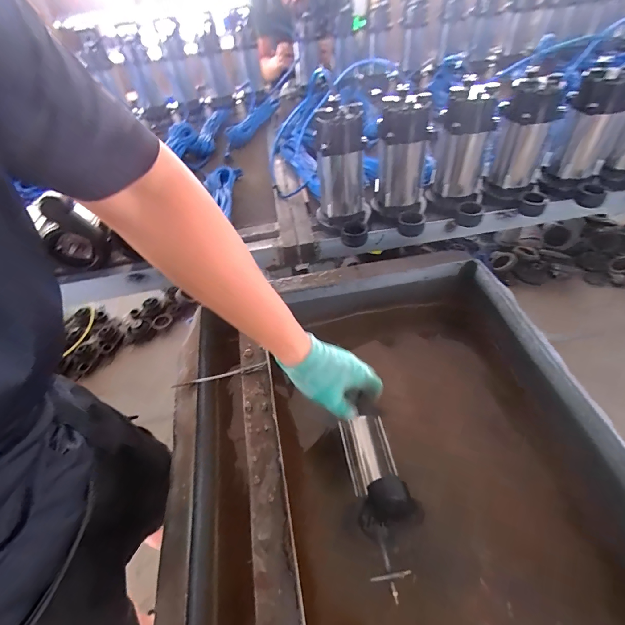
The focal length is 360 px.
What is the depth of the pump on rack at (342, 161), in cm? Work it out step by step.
Endpoints: (344, 104), (347, 245)
Physical size ≈ 28.2 cm
Size in pixels = √((347 − 344)² + (245 − 104)²) = 141 px
Depth = focal length × physical size ÷ size in pixels = 360 × 28.2 ÷ 141 = 72.0 cm
